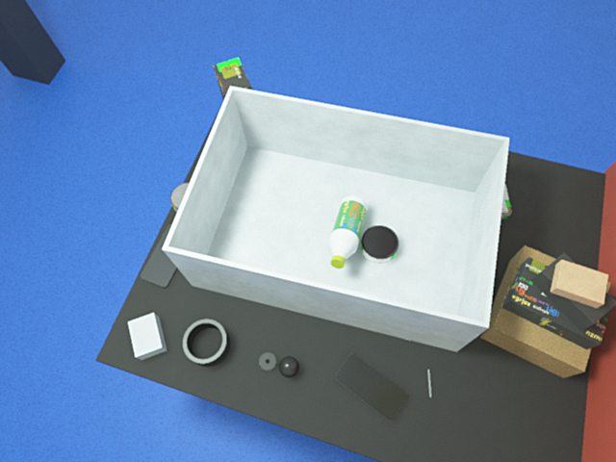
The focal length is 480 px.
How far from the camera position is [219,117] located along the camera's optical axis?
1.016 metres

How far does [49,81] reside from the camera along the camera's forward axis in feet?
7.284

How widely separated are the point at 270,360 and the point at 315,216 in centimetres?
35.5

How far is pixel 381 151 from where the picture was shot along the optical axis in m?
1.110

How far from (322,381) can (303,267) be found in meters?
0.257

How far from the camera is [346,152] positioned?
1151 millimetres

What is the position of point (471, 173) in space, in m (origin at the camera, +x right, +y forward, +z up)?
(0.375, 1.098, 0.132)

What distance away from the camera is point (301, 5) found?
2.385 meters

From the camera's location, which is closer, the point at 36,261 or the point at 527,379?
the point at 527,379

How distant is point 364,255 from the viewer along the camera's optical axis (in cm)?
109.8

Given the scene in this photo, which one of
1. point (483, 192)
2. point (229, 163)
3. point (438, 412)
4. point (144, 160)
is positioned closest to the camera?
point (438, 412)

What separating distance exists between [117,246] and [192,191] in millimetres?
1063

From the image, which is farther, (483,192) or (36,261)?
(36,261)

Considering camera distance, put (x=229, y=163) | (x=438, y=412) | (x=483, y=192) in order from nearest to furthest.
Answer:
(x=438, y=412)
(x=483, y=192)
(x=229, y=163)

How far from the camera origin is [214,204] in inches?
43.03

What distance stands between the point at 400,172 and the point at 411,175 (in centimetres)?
2.7

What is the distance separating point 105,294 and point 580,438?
1.562 metres

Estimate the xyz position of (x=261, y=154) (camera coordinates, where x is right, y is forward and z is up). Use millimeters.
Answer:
(-121, 1232, 198)

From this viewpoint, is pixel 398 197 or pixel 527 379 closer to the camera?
pixel 527 379

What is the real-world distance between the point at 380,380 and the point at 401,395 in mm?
50

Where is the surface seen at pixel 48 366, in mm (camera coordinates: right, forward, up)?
(-918, 1688, -478)

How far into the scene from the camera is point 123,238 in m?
1.885

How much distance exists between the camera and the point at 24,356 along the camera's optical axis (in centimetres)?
170.5
